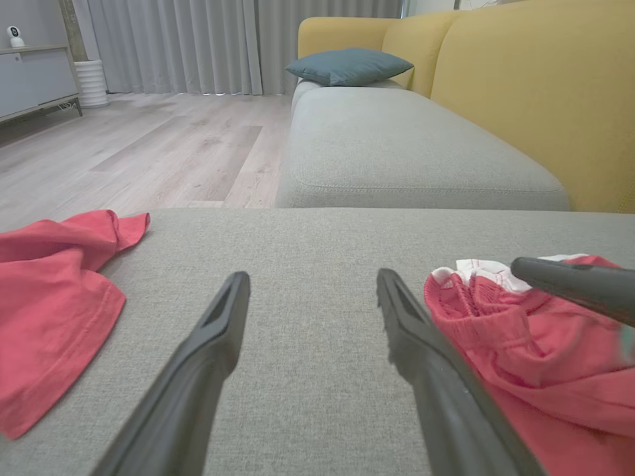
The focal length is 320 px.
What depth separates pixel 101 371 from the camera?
8.20 inches

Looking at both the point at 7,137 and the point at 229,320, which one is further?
the point at 7,137

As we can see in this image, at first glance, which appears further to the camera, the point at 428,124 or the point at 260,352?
the point at 428,124

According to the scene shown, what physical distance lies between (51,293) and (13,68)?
8.554 feet

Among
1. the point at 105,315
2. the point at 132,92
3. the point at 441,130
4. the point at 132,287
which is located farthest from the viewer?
the point at 132,92

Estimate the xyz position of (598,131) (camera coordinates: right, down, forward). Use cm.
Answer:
(52.9, -20.2, 60.6)

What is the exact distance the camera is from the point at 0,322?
20.4 cm

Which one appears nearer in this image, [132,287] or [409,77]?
[132,287]

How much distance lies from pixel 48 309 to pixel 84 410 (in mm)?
77

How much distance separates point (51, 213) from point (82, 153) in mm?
764

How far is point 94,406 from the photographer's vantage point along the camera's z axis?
0.19 meters

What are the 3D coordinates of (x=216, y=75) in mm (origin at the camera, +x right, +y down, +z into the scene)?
(-1063, -1711, 3423)

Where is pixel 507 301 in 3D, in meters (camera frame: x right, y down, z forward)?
(0.122, 0.041, 0.207)

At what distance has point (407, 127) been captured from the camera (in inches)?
32.06

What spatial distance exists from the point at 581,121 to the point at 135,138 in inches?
86.10

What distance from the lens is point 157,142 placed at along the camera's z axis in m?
1.94

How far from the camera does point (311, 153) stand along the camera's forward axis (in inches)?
27.41

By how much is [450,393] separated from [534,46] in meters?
1.03

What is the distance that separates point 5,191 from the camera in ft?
4.38

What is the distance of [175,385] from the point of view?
0.207 ft

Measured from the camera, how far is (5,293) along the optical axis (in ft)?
0.69

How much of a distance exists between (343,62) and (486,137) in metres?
1.01

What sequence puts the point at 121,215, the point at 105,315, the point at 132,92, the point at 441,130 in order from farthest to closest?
the point at 132,92, the point at 121,215, the point at 441,130, the point at 105,315
